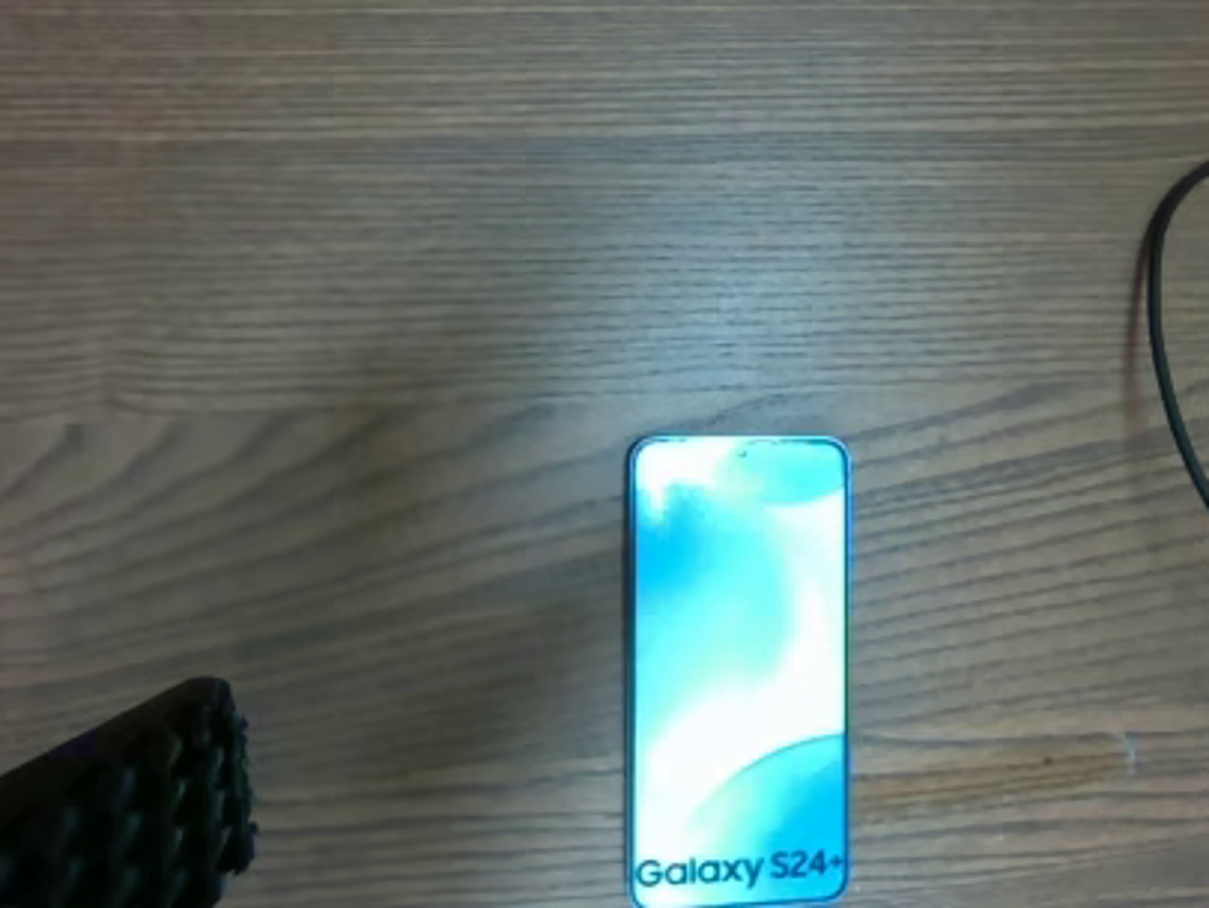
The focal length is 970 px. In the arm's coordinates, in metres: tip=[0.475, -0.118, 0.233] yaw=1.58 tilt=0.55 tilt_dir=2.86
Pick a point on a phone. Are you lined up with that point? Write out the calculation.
Phone: pixel (738, 497)
Where the gripper would land: (591, 533)
Error right in the picture ≈ 0.049 m
Error up in the picture ≈ 0.013 m
Picture right, in the arm's axes = (cos(yaw), sin(yaw)) = (cos(1.58), sin(1.58)) = (-0.009, 1.000)
Picture up, in the arm's axes = (-sin(yaw), cos(yaw)) = (-1.000, -0.009)
Move = error right · picture right + error up · picture up = 0.049 · (-0.009, 1.000) + 0.013 · (-1.000, -0.009) = (-0.013, 0.049) m
Target = tip + move = (0.475, -0.118) + (-0.013, 0.049) = (0.462, -0.069) m
Length of the move = √((-0.013)² + 0.049²) = 0.051 m
Lined up (within 0.02 m)? 0.051 ≥ 0.02, so no
